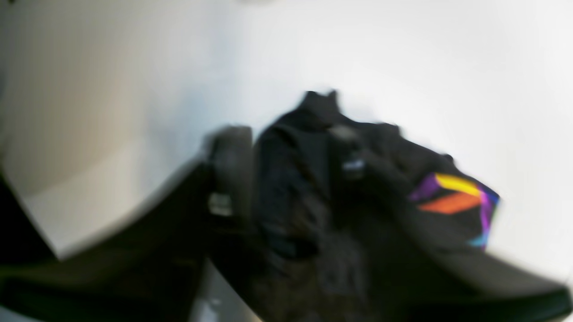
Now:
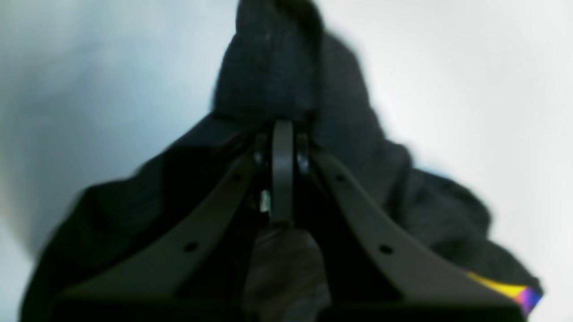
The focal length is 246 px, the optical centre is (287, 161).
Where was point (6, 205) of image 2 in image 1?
[155, 130]
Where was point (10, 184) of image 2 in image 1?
[161, 120]
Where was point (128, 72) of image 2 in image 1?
[236, 72]
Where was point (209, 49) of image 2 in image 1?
[281, 66]
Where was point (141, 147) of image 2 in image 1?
[233, 110]
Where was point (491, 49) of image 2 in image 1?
[450, 80]
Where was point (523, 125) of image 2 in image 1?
[472, 128]
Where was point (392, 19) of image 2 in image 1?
[387, 59]
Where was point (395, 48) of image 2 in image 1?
[387, 74]
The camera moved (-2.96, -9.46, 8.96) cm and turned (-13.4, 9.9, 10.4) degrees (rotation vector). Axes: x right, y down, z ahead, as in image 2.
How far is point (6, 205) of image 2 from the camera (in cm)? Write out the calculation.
In image 1: (155, 130)
Lens distortion: too large to triangulate
Depth ≈ 15.7 cm
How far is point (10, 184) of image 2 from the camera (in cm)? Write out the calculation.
In image 1: (161, 120)
Lens distortion: too large to triangulate
Depth ≈ 15.6 cm
